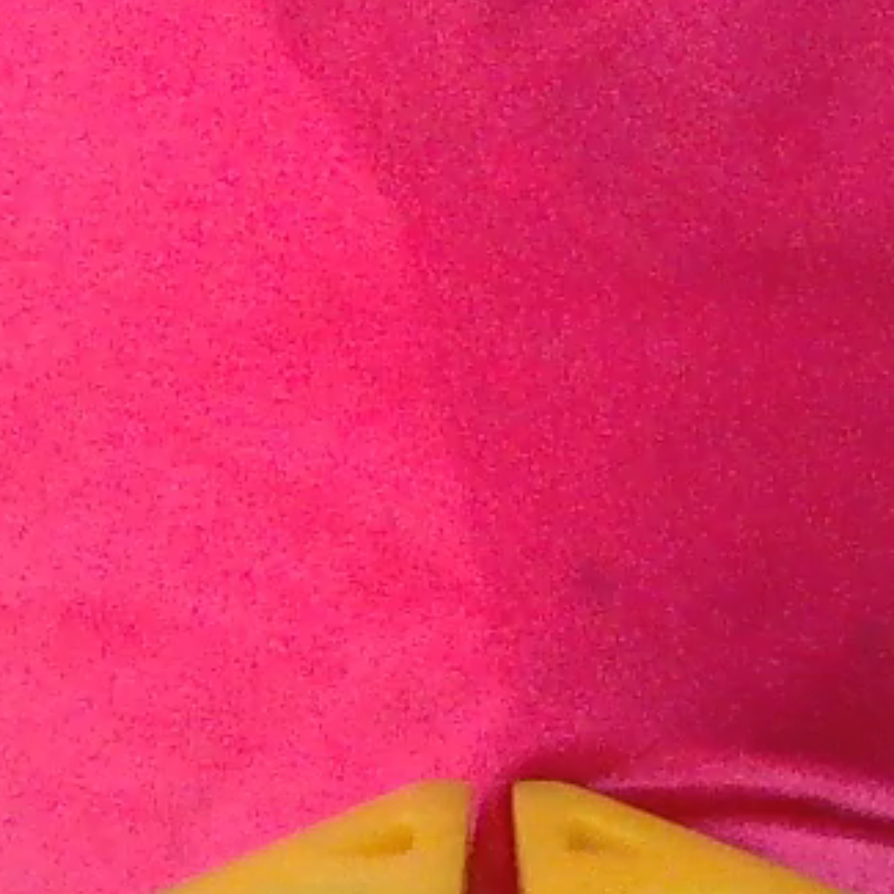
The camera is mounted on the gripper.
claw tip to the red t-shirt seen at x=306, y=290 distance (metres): 0.06
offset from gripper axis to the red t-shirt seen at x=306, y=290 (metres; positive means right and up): [-0.02, 0.03]
